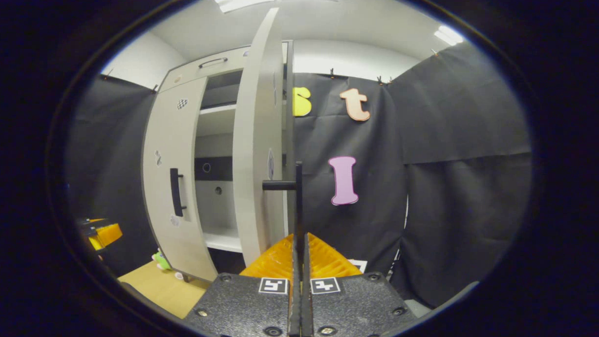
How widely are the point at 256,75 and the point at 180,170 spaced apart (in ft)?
1.267

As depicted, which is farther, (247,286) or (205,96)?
(205,96)

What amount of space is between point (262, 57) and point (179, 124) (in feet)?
1.294

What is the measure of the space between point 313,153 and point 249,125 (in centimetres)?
81.7

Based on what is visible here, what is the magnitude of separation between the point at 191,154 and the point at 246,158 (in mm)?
349

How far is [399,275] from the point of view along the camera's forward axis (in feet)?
2.576

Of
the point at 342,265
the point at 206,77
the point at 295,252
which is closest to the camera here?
the point at 342,265

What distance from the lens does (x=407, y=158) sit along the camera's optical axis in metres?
0.847

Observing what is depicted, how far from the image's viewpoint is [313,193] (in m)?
0.894

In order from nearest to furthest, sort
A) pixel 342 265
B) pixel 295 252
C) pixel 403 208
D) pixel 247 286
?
1. pixel 247 286
2. pixel 342 265
3. pixel 295 252
4. pixel 403 208

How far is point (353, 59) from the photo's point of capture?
931mm

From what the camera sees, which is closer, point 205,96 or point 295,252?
point 295,252

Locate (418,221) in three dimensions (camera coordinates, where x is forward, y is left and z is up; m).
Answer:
(0.734, -0.771, -0.380)

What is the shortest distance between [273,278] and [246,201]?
6.1 centimetres

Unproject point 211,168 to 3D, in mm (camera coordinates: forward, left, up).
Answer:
(622, 391, 4)

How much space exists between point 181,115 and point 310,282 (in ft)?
1.702

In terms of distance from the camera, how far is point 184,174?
34.0 cm

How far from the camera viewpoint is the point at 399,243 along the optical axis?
0.861m

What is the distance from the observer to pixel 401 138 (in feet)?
2.915

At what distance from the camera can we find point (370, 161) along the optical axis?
896mm

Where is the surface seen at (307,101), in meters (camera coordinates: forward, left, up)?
(0.919, -0.049, 0.483)

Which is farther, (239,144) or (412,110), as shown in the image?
(412,110)

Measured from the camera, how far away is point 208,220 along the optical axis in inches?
24.60
